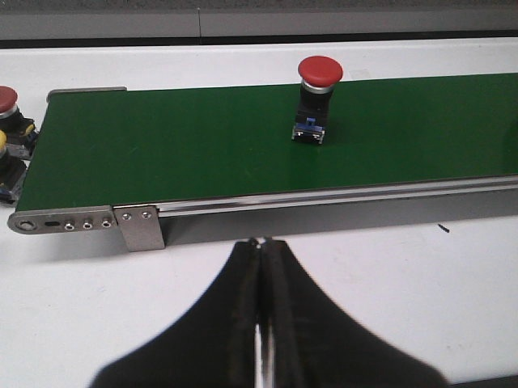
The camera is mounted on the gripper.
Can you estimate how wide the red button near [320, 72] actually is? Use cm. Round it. The span of the red button near [320, 72] from edge to edge is 4 cm.
